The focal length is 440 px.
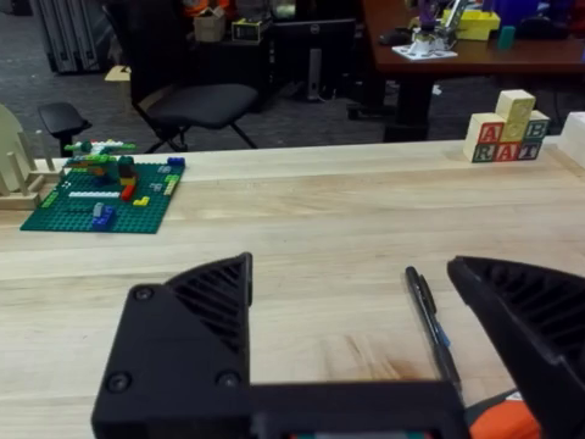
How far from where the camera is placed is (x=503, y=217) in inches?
19.40

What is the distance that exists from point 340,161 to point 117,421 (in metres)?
0.509

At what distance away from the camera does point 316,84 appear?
2897 mm

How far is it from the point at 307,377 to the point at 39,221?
0.333 m

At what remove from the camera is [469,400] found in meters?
0.324

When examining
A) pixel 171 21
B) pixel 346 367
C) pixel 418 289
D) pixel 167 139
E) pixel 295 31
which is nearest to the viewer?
pixel 346 367

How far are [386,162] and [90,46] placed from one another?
125.89 inches

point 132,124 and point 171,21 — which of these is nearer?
point 171,21

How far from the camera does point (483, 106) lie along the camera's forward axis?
283.9cm

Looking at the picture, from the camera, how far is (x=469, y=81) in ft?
10.397

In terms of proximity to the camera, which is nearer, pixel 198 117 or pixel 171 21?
pixel 198 117

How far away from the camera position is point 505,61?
1.313 m

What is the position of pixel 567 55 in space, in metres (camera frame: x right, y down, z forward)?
(0.791, -0.474, 1.362)

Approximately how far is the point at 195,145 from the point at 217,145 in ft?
0.402

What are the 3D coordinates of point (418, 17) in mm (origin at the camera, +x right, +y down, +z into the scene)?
(443, -714, 1624)

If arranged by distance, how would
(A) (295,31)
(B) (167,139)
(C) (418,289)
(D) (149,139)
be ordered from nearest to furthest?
(C) (418,289)
(B) (167,139)
(D) (149,139)
(A) (295,31)

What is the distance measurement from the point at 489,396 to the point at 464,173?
0.304 metres

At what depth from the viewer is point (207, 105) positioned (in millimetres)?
1762

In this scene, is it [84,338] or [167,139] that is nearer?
[84,338]

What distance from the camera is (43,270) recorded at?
406 mm

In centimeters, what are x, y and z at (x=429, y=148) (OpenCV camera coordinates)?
(18.1, -9.5, 60.9)

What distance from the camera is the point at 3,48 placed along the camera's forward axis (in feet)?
12.395

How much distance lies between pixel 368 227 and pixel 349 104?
255.2 centimetres
